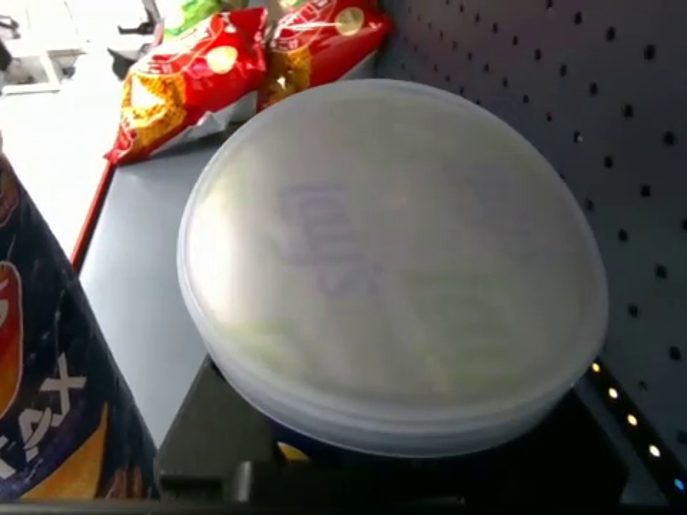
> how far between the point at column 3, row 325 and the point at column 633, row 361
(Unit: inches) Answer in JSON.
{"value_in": 9.5}
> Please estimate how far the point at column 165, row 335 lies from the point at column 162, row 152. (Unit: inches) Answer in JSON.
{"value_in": 10.3}
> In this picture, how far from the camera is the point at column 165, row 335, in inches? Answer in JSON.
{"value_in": 12.7}
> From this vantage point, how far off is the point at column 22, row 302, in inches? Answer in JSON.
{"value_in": 4.4}
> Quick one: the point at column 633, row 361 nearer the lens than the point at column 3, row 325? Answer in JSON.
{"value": false}
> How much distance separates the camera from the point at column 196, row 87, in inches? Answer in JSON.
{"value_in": 18.2}
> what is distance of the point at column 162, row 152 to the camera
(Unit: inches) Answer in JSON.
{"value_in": 19.9}
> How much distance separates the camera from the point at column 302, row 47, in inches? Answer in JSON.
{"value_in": 19.6}
